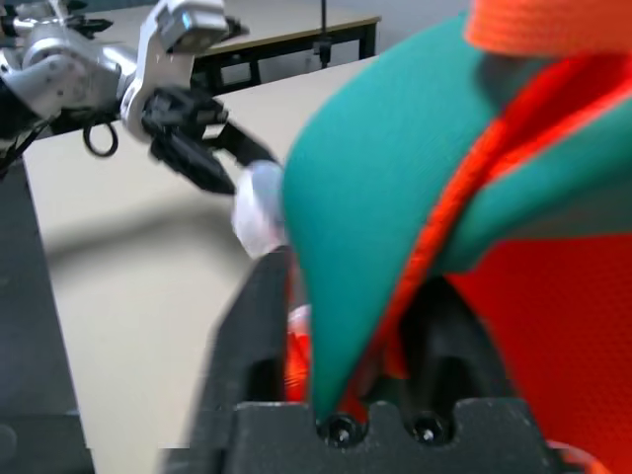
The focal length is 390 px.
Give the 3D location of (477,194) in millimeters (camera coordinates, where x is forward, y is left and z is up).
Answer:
(78, -34, 8)

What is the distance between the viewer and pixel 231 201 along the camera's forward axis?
472 mm

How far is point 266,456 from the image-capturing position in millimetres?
55

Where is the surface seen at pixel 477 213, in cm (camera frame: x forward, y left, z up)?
(7.8, -3.4, 0.4)

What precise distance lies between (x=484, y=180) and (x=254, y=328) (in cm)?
5.5

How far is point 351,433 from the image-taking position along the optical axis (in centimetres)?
6.4

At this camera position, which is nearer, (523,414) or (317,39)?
(523,414)

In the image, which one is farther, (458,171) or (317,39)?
(317,39)

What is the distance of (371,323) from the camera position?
8.1cm

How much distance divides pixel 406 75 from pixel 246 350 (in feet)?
0.223

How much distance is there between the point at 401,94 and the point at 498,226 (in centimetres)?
3.5

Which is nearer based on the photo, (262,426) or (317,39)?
(262,426)

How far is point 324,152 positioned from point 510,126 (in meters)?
0.039

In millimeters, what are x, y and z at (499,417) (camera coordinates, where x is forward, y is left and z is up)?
(63, -31, -30)

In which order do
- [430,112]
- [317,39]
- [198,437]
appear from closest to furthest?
[198,437], [430,112], [317,39]

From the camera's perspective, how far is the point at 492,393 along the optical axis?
6.8 cm

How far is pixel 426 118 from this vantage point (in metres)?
0.081

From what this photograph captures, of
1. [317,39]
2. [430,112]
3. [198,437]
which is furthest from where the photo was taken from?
[317,39]

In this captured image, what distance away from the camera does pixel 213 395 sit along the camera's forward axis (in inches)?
2.58

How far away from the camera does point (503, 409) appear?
2.53 inches

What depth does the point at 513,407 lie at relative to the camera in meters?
0.064
